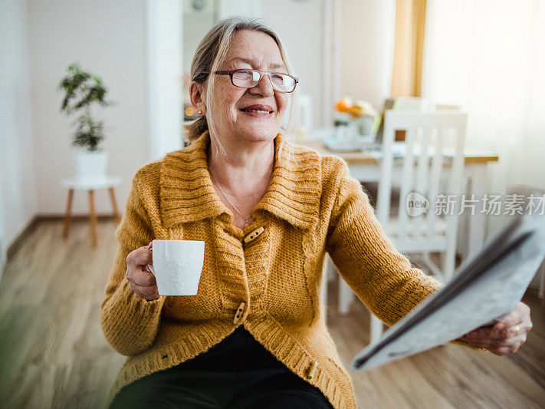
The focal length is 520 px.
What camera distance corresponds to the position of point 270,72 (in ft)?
3.48

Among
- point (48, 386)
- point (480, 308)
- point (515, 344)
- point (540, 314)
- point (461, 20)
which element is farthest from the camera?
point (461, 20)

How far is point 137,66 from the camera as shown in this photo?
4.17m

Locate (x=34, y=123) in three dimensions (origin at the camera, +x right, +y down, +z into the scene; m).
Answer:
(-1.90, -0.64, 4.12)

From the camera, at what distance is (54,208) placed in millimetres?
4291

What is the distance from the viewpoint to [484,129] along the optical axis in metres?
3.09

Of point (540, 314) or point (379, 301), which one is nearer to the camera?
point (379, 301)

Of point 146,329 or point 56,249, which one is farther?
point 56,249

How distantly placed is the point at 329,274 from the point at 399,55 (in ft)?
6.79

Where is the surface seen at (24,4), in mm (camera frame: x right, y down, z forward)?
(-1887, -1520, 3918)

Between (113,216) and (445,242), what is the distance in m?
2.98

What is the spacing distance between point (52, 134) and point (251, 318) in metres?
3.67

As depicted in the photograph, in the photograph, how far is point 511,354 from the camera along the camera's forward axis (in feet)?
6.61

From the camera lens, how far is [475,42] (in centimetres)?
312

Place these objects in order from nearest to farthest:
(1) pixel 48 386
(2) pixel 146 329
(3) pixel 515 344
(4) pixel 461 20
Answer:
(3) pixel 515 344
(2) pixel 146 329
(1) pixel 48 386
(4) pixel 461 20

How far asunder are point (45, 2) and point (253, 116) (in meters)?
3.68

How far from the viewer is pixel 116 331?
1.00 m

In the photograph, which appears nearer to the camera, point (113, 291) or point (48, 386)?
point (113, 291)

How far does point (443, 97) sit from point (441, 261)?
3.75 feet

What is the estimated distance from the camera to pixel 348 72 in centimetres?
463

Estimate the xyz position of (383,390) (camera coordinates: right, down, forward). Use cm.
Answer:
(39, 65, 180)

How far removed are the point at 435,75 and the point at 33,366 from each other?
307 cm

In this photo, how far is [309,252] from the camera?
1.06m
